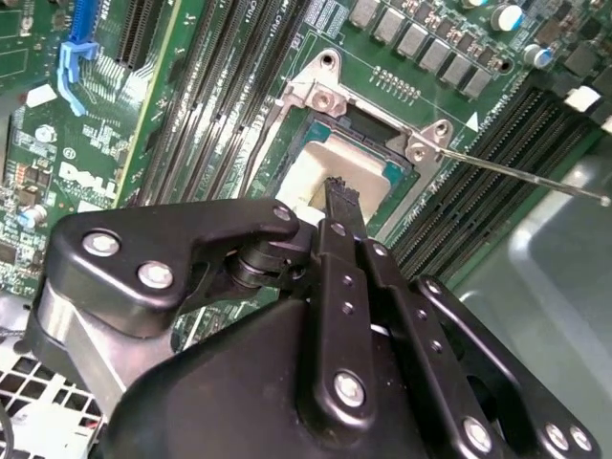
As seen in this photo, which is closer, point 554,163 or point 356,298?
point 356,298

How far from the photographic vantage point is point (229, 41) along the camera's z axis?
0.141 metres

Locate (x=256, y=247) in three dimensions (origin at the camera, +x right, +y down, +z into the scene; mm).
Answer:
(-13, 6, 105)

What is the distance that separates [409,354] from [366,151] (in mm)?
97

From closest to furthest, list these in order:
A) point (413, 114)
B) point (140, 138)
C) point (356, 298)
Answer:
point (356, 298) → point (140, 138) → point (413, 114)

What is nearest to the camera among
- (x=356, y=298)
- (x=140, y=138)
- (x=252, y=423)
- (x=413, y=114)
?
(x=252, y=423)

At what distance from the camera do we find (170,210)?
0.291 feet

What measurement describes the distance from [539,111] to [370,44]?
0.243 feet

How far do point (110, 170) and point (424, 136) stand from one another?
0.140 metres

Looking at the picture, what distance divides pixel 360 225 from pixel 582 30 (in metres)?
0.111

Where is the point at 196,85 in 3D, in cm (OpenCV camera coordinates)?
(-4.3, -5.5, 14.9)

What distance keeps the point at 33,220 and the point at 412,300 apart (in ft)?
0.576

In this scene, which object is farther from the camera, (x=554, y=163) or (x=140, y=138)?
(x=554, y=163)

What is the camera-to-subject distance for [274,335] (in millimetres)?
74

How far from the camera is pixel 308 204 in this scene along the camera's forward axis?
16.8cm

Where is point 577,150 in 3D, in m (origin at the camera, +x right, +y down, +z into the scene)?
(0.119, -0.033, 0.164)

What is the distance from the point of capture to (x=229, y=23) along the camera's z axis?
0.452 feet

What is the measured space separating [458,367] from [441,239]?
113mm

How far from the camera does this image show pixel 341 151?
0.519 ft

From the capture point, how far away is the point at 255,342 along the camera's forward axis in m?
0.069

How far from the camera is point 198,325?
0.221m

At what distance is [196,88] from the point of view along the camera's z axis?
14.9cm

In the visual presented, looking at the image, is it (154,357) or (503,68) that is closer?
(154,357)
